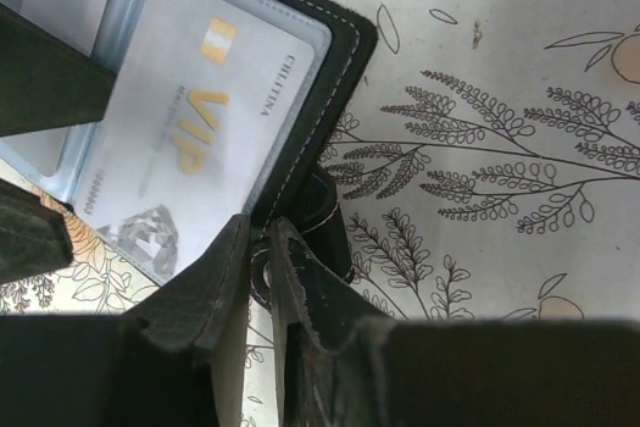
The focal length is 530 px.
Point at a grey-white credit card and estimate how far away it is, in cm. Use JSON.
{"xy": [216, 66], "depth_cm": 14.9}
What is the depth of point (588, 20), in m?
0.115
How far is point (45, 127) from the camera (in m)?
0.169
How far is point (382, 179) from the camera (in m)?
0.140
